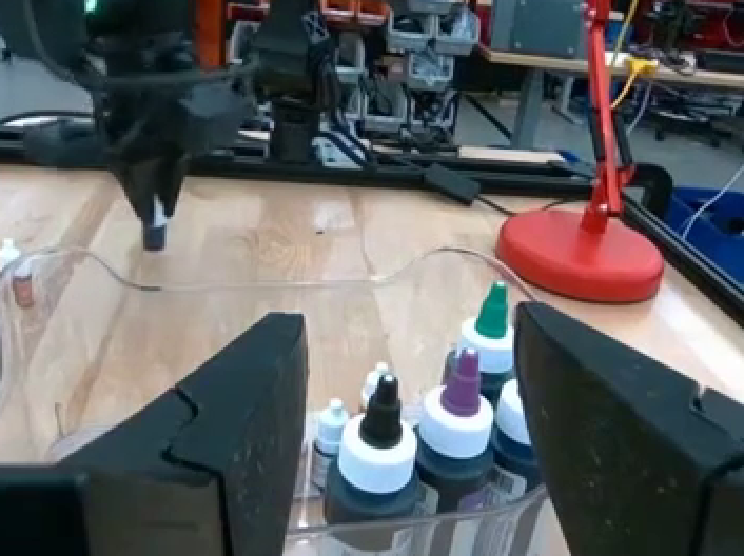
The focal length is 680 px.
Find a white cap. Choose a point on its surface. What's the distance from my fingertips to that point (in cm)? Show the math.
Where the fingertips would meet: pixel (413, 327), depth ≈ 10.9 cm
White cap: pixel (374, 468), depth ≈ 23.9 cm
Forward = object depth - fingertip depth = 23.9 - 10.9 = 13.0 cm
Right of the fingertips ≈ -0.1 cm
Down from the fingertips ≈ 7.2 cm
Straight-line distance = sqrt(forward^2 + right^2 + down^2) = sqrt(13.0^2 + (-0.1)^2 + 7.2^2) = 14.9 cm
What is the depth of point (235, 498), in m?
0.062
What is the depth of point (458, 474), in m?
0.254
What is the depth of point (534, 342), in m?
0.096
